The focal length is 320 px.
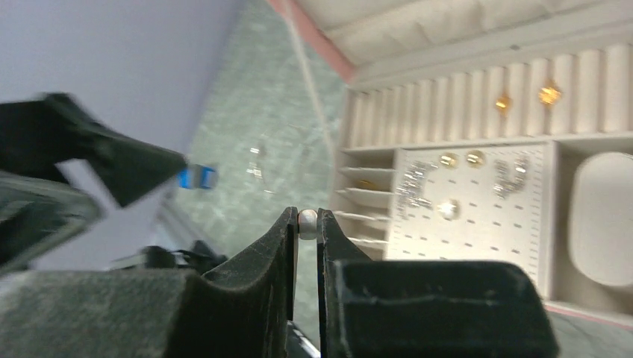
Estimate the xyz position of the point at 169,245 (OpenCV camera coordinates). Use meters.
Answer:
(-0.318, 0.140, 0.669)

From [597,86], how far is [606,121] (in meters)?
0.024

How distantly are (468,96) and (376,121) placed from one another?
0.084 meters

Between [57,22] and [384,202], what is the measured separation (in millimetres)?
608

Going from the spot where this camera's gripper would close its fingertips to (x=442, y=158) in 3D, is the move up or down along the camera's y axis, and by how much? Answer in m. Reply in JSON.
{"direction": "up", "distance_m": 0.033}

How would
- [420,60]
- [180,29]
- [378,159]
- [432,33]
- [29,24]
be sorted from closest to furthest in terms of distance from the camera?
[432,33]
[420,60]
[378,159]
[29,24]
[180,29]

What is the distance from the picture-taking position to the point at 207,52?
692 mm

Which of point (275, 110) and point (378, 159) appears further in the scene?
point (275, 110)

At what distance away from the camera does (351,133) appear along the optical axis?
1.043 ft

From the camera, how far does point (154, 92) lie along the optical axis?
0.647m

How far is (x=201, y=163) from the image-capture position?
656 mm

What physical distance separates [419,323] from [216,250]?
0.573 meters

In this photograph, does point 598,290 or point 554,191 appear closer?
point 598,290

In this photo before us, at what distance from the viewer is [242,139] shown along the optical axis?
576 mm

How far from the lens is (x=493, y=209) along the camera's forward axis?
0.714 feet

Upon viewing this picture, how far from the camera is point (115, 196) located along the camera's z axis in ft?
0.818

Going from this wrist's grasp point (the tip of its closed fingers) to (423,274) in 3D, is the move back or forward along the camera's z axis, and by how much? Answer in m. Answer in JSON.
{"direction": "back", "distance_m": 0.116}

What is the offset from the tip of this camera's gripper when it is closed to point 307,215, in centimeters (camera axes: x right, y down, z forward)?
(-0.1, -0.1, 0.0)

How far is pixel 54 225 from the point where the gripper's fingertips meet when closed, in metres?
0.129

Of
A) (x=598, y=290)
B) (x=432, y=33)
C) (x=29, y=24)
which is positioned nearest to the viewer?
(x=598, y=290)

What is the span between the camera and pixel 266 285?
72mm

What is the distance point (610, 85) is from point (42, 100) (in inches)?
15.09

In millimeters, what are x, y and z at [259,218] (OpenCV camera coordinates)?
(-97, 63, 501)

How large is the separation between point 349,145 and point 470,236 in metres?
0.141

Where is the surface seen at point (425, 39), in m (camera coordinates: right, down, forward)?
(0.081, -0.108, 0.253)

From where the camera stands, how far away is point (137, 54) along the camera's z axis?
609 mm

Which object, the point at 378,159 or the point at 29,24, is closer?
the point at 378,159
